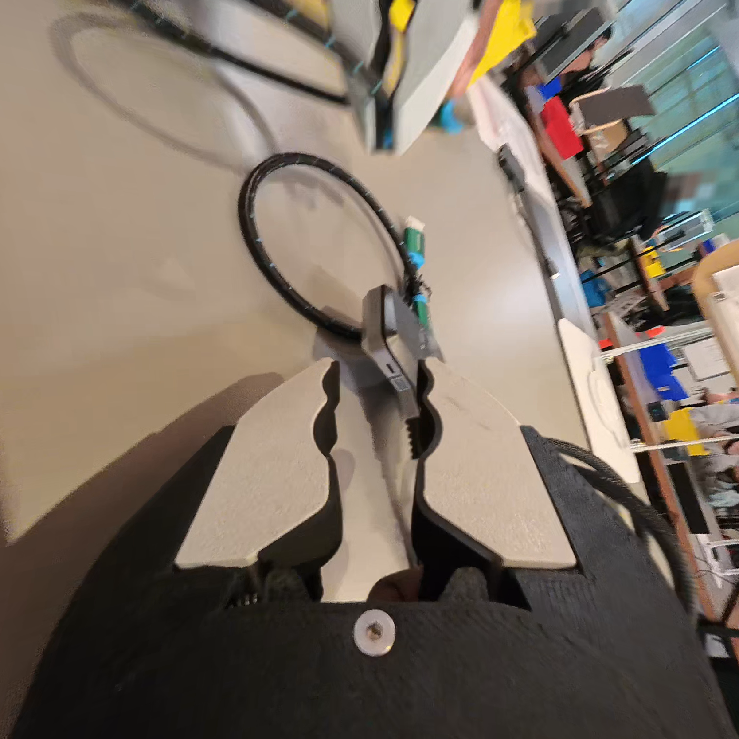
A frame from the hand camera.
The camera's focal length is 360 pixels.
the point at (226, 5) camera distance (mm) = 246
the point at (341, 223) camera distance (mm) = 248
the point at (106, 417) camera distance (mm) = 125
